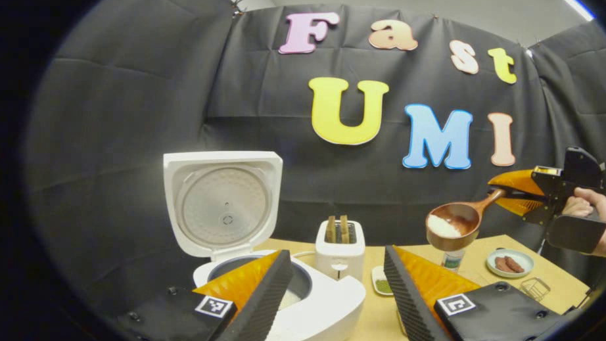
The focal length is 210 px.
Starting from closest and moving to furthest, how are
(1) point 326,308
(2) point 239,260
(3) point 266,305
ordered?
1. (3) point 266,305
2. (1) point 326,308
3. (2) point 239,260

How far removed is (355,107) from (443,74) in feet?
1.580

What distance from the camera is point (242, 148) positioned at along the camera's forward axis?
922 millimetres

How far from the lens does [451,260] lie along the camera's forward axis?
0.434 metres

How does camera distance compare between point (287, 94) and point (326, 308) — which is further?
point (287, 94)

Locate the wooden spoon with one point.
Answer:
(455, 225)

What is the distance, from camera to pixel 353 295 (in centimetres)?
27.6

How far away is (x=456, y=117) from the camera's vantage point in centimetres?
71.8

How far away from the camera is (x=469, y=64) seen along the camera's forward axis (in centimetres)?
65.7

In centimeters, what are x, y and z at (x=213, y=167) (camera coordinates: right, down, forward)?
(-16.4, -0.4, 35.7)

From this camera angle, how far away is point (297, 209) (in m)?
0.922

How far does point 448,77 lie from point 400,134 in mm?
415

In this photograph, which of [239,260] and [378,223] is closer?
[239,260]

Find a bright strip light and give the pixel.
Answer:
(578, 6)

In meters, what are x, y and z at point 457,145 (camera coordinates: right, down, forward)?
(0.669, -0.119, 0.730)

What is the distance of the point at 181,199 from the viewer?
1.074 feet

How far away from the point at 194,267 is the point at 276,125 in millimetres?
868

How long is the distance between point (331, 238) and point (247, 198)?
0.272m

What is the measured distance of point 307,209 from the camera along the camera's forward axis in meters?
0.916
